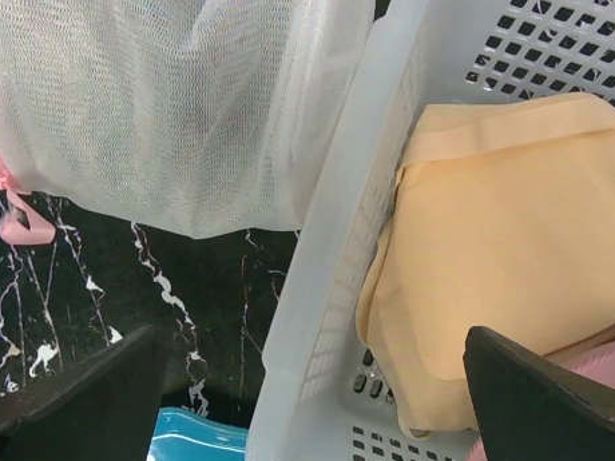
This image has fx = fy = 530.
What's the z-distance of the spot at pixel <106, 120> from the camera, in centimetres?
19.1 centimetres
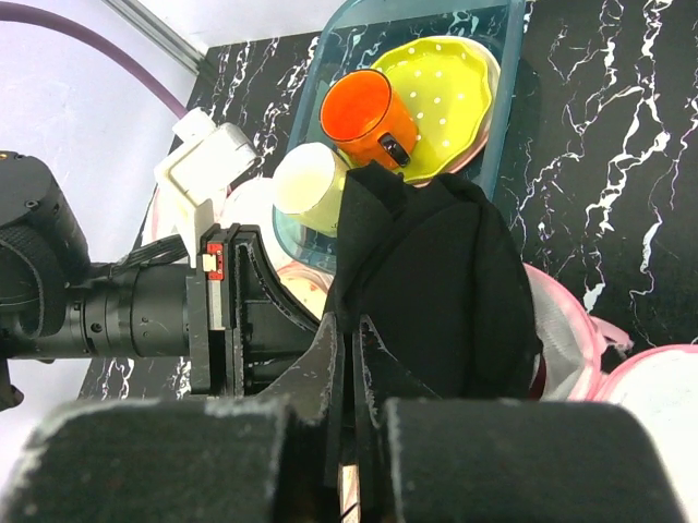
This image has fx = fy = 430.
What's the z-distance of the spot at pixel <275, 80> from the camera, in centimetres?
69.8 centimetres
